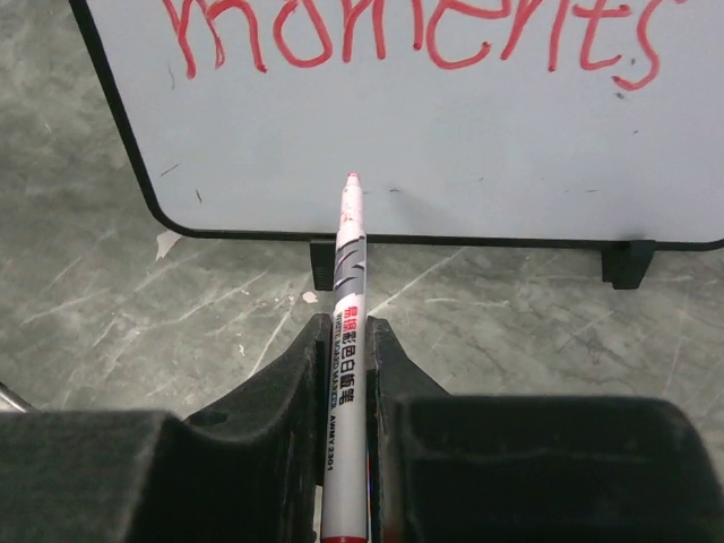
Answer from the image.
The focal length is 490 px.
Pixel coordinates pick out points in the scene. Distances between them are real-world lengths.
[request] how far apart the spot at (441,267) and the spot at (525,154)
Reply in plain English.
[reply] About 3.3 inches.
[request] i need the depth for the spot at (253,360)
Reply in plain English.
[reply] It's 10.6 inches away.
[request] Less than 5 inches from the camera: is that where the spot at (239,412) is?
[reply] yes
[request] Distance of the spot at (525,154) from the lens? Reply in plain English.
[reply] Close to 8.3 inches.
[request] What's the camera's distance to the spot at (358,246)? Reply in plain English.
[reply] Looks like 6.3 inches.
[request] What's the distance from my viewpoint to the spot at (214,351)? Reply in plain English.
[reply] The depth is 10.6 inches.
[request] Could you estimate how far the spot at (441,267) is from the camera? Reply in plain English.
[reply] The spot at (441,267) sits about 10.8 inches away.
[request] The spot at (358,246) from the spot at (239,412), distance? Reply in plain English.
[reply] Somewhere around 3.4 inches.
